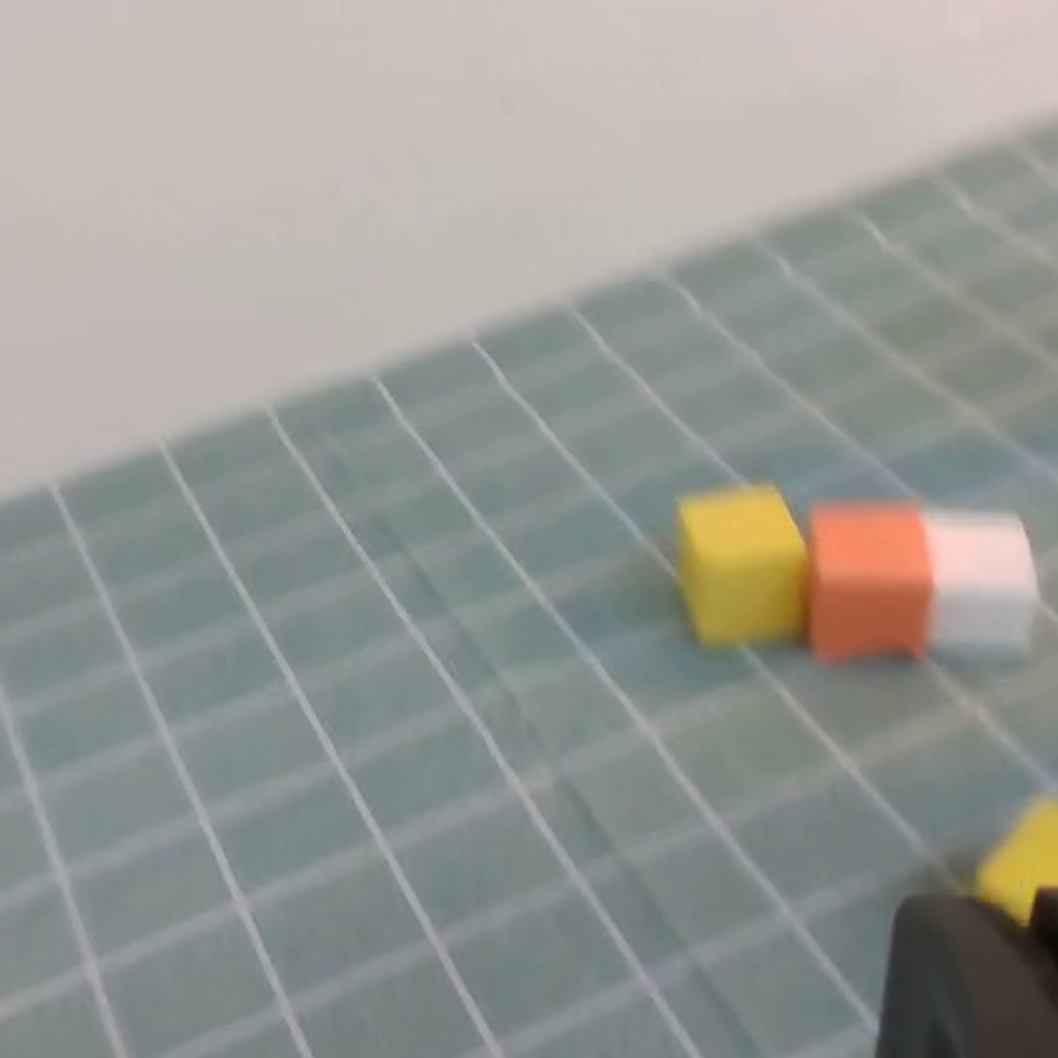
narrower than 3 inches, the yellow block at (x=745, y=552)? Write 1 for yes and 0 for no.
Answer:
1
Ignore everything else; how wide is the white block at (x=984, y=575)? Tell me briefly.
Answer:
roughly 1.3 inches
